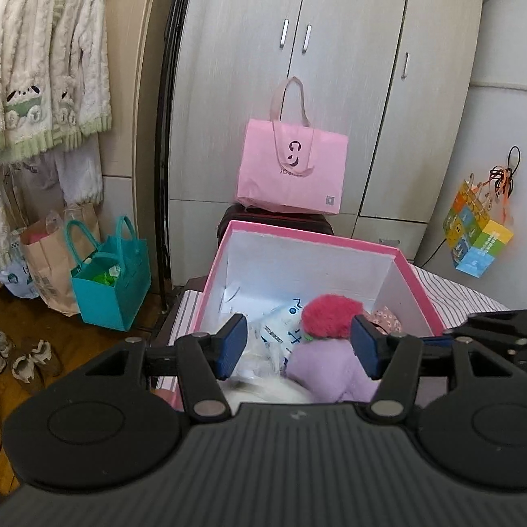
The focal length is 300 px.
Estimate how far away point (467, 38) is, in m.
0.806
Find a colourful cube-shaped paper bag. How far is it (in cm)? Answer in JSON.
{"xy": [478, 239], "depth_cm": 76.1}
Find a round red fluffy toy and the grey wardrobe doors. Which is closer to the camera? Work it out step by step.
Round red fluffy toy: at (330, 314), depth ≈ 26.5 cm
Grey wardrobe doors: at (334, 81), depth ≈ 86.1 cm
Depths: 26.5 < 86.1
Answer: round red fluffy toy
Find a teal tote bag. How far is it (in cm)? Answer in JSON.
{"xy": [111, 280], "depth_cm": 79.9}
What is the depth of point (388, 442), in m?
0.048
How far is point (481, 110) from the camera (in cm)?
90.7
